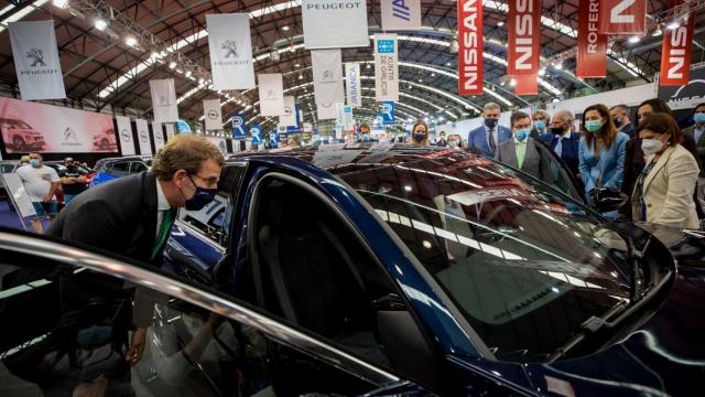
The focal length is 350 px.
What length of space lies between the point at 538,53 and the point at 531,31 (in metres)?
0.53

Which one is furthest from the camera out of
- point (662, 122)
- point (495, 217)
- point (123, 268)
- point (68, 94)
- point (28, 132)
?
point (68, 94)

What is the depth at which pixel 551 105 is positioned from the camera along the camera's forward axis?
2012 centimetres

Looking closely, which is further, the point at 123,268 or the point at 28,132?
the point at 28,132

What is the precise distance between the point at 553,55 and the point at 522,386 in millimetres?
24950

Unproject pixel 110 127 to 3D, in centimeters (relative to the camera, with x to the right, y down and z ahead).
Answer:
(-1390, -409, 2028)

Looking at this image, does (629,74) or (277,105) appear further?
(629,74)

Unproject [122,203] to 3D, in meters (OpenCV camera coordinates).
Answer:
(-0.95, 0.02, 1.46)

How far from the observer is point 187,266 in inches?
80.4

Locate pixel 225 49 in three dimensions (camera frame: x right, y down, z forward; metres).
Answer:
(-3.00, -3.51, 8.30)

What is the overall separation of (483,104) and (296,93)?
65.2 ft

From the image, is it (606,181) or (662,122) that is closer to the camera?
(662,122)

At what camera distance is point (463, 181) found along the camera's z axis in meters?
1.46

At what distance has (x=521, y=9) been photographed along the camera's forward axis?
7.15m

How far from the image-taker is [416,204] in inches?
50.3

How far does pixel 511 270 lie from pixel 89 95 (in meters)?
26.3

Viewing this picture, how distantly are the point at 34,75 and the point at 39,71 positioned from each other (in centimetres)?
16

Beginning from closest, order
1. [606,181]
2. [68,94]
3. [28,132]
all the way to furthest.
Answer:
[606,181] < [28,132] < [68,94]

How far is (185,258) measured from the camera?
2.09m

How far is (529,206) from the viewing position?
1466 millimetres

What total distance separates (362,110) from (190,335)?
5433 centimetres

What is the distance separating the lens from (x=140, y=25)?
14172 millimetres

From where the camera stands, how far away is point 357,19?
242 inches
